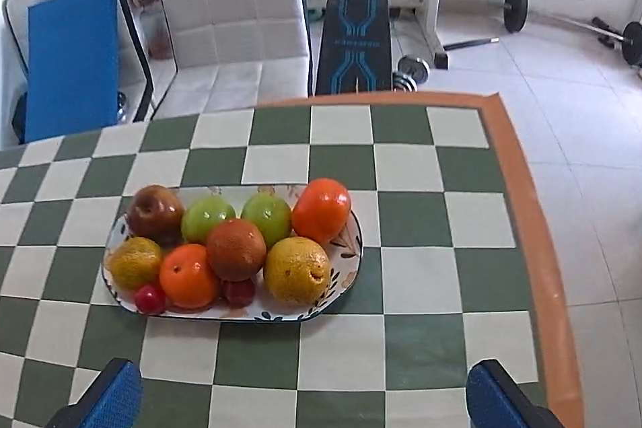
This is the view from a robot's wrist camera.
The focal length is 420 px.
<question>How wide must the gripper open to fit around the brownish-red round fruit at (236, 246)? A rough figure will do.</question>
<answer>about 50 millimeters</answer>
<question>Estimate the distance between the camera and the oval patterned plate at (344, 249). A rough figure will do.</question>
<answer>about 410 millimeters</answer>
<question>I'd like to know the distance between the brownish-red round fruit at (236, 246) and the oval patterned plate at (344, 249). A rough figure will do.</question>
<answer>about 116 millimeters</answer>
